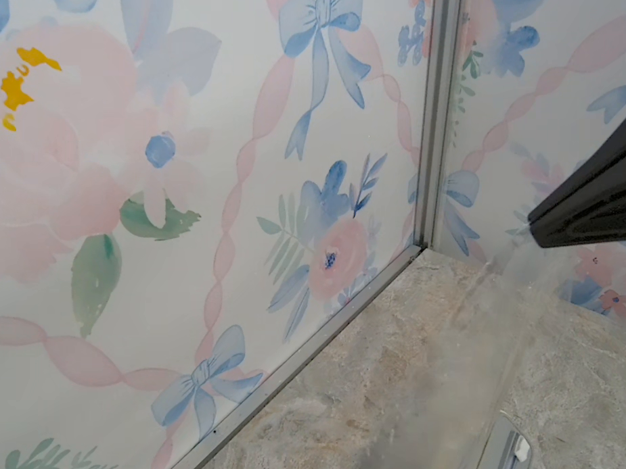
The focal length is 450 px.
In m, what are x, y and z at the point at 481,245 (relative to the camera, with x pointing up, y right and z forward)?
(-0.024, 0.300, 0.840)

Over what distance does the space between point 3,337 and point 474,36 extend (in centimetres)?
69.5

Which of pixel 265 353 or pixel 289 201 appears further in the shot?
pixel 265 353

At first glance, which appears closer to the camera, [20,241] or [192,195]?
[20,241]

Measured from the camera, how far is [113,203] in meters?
0.390

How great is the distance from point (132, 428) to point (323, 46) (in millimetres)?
458

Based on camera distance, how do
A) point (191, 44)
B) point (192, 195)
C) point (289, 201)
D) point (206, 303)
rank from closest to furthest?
point (191, 44)
point (192, 195)
point (206, 303)
point (289, 201)

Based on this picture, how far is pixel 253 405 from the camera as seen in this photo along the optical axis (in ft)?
1.921

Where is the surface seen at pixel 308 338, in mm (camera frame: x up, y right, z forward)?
(-155, -9, 695)

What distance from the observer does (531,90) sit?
69.3 cm

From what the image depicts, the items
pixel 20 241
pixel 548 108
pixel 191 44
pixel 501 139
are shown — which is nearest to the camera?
pixel 20 241

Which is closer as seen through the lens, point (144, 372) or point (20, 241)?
point (20, 241)

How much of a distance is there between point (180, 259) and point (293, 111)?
0.682ft

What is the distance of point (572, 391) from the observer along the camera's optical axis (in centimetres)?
57.9

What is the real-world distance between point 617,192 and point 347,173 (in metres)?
0.480

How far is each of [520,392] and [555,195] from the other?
0.461 metres

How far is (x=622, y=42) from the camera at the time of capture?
0.606 m

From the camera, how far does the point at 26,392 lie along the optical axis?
36.3cm

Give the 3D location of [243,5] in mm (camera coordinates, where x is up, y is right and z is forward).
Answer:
(197, -67, 452)

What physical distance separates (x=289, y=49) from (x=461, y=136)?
0.387 meters

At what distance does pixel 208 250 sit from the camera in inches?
19.32

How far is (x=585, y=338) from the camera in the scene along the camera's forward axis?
2.133ft

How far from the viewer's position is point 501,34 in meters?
0.690
